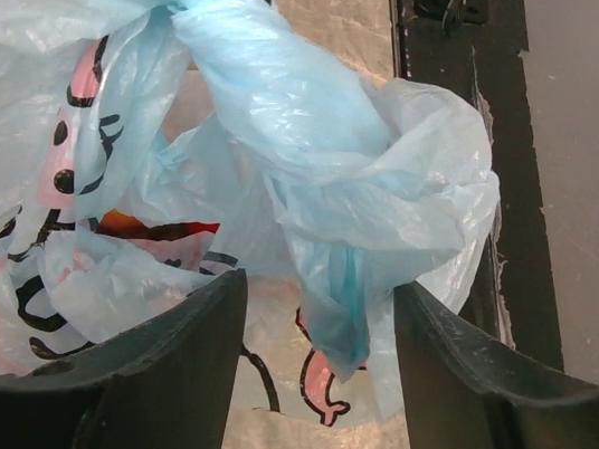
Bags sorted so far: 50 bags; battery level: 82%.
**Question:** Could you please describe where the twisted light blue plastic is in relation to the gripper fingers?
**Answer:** The lower end of the twisted plastic hangs between the two gripper fingers in the view.

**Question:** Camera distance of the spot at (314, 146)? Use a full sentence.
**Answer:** From the lens, the spot at (314, 146) is about 12.0 cm away.

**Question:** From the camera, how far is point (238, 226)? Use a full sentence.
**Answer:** Along the camera's viewing axis, point (238, 226) is 16.1 cm out.

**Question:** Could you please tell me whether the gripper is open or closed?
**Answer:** The gripper is open, with a gap between its two fingers.

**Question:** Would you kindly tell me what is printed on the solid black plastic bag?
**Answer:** The bag is pale blue and translucent, not solid black.

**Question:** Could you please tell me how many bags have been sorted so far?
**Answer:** 50 bags

